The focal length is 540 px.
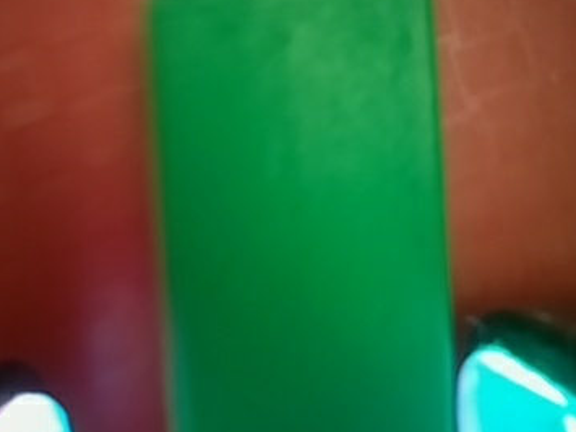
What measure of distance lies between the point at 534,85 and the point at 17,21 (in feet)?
0.223

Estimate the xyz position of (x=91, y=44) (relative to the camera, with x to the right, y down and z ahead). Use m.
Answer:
(-0.025, -0.022, 0.066)

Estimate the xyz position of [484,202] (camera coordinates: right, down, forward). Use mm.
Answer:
(26, -2, 71)

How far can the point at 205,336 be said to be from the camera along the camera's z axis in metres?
0.055

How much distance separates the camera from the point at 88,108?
6.6cm

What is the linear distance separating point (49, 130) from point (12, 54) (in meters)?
0.011

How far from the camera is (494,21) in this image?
0.070m

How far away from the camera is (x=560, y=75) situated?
2.81 inches

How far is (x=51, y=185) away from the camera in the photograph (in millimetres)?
66

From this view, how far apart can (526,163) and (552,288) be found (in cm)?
1.7

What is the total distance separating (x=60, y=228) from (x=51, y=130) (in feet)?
0.040

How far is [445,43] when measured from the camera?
0.229 feet

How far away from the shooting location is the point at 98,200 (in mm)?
67

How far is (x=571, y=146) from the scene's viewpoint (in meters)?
0.072
